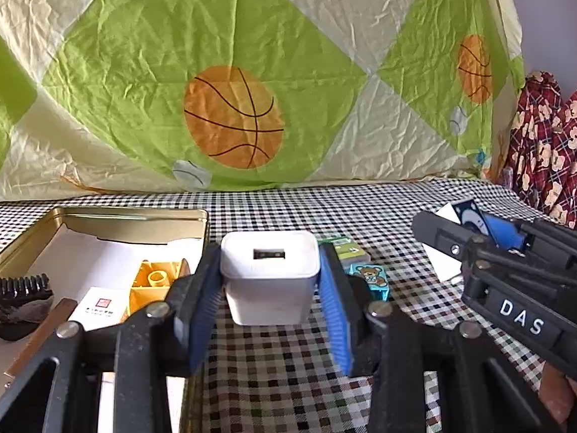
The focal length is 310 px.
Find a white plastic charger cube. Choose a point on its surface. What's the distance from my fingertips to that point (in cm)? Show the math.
Where the fingertips would meet: pixel (268, 253), depth ≈ 13.1 cm
White plastic charger cube: pixel (270, 270), depth ≈ 10.7 cm
Ahead = object depth - fingertip depth = 10.7 - 13.1 = -2.4 cm
Right of the fingertips ≈ 0.1 cm
Down from the fingertips ≈ 0.0 cm
Distance = √(ahead² + right² + down²) = √((-2.4)² + 0.1² + 0.0²) = 2.4 cm
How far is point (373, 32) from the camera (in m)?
0.472
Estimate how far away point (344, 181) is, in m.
0.548
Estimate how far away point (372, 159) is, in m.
0.542
